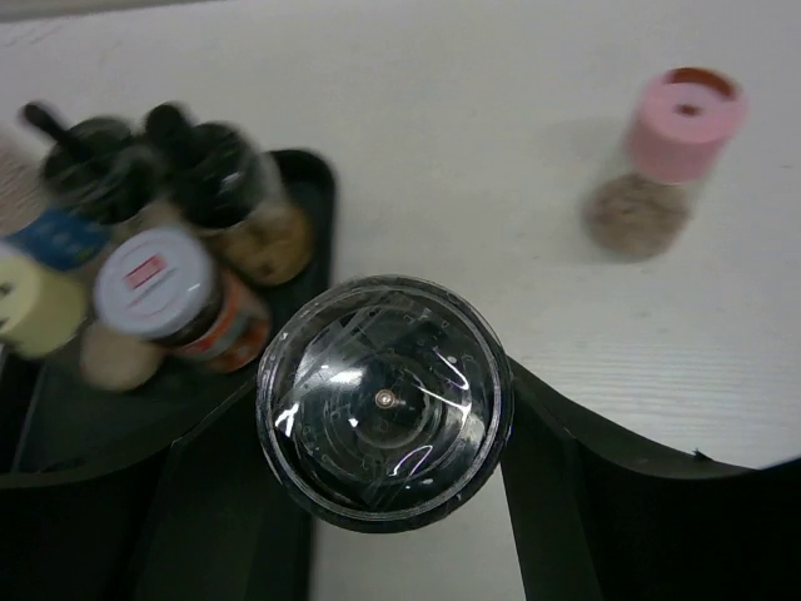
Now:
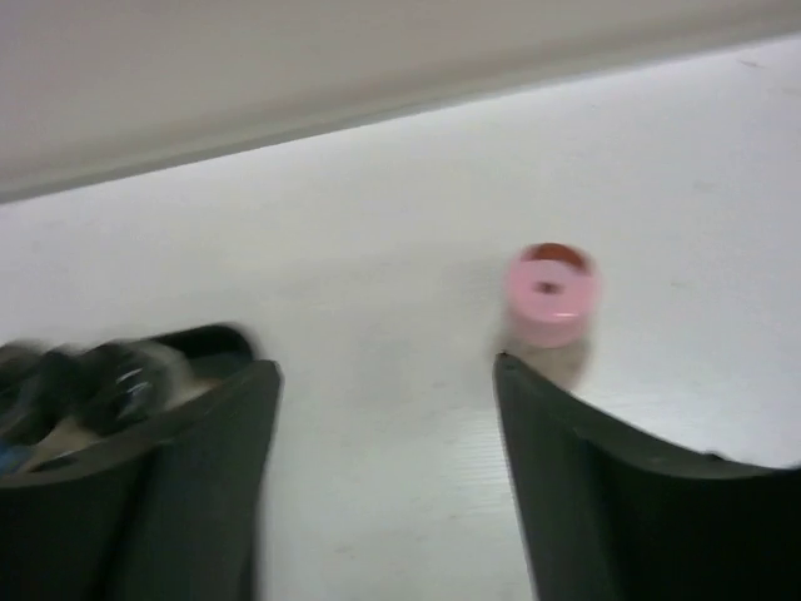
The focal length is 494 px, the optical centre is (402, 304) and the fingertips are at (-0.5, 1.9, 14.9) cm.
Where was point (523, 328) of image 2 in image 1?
[647, 160]
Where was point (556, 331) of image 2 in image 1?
[686, 159]
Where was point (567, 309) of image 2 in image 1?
[704, 132]
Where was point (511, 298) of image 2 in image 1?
[645, 118]
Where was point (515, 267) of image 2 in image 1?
[653, 90]
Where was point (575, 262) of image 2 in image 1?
[719, 88]
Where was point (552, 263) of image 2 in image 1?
[693, 88]
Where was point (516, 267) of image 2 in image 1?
[654, 90]
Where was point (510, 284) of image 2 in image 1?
[645, 106]
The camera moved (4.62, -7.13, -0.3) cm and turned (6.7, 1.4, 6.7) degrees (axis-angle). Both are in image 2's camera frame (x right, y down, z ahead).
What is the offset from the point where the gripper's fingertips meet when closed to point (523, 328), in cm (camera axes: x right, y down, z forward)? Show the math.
In image 1: (647, 160)
Lens distortion: small
With the camera's turn undone = (647, 160) rotated by (-6.7, -1.4, -6.7) degrees = (611, 196)
Shift in y = 196 - 328 = -132 px
Pixels from centre = 196 - 304 = -108 px
Depth = (focal length · move down - pixels from centre · move ahead) / shift = (494 · (-7.13) - (-108) · (-0.3)) / (-132) = (-3522.22 - 32.4) / (-132) = -3554.62 / (-132) = 26.9 cm
Right of the camera = (x - centre x) · depth / focal length = (523 - 402) · 26.9 / 494 = 6.6 cm
Down from the camera = (y - centre y) · depth / focal length = (328 - 304) · 26.9 / 494 = 1.3 cm
Offset = (right, down, depth) - fingertips = (6.6, 1.3, 26.9) - (-0.5, 1.9, 14.9) = (7.1, -0.6, 12.0) cm
Is that point where the fingertips would close? no
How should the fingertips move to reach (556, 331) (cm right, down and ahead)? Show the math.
In image 1: (686, 159)
Lens distortion: small
With the camera's turn undone = (686, 159) rotated by (-6.7, -1.4, -6.7) degrees = (647, 192)
Shift in y = 192 - 331 = -139 px
Pixels from centre = 192 - 304 = -112 px
Depth = (focal length · move down - pixels from centre · move ahead) / shift = (494 · (-7.13) - (-112) · (-0.3)) / (-139) = (-3522.22 - 33.6) / (-139) = -3555.82 / (-139) = 25.6 cm
Right of the camera = (x - centre x) · depth / focal length = (556 - 402) · 25.6 / 494 = 8.0 cm
Down from the camera = (y - centre y) · depth / focal length = (331 - 304) · 25.6 / 494 = 1.4 cm
Offset = (right, down, depth) - fingertips = (8.0, 1.4, 25.6) - (-0.5, 1.9, 14.9) = (8.5, -0.5, 10.7) cm
Is that point where the fingertips would close? no
